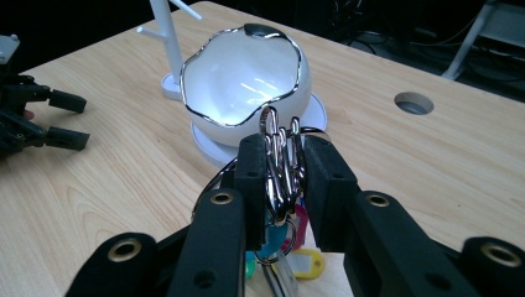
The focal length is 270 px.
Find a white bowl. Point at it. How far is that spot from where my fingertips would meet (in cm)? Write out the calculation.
Where the fingertips would meet: at (283, 164), depth: about 11.2 cm
White bowl: at (239, 74), depth: about 27.3 cm
Forward = object depth - fingertip depth = 27.3 - 11.2 = 16.1 cm
Right of the fingertips: about -3.2 cm
Down from the fingertips: about -8.1 cm
Total distance = sqrt(forward^2 + right^2 + down^2) = sqrt(16.1^2 + (-3.2)^2 + (-8.1)^2) = 18.3 cm
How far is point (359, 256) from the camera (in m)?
0.069
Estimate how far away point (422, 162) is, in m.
0.294
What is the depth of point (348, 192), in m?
0.074
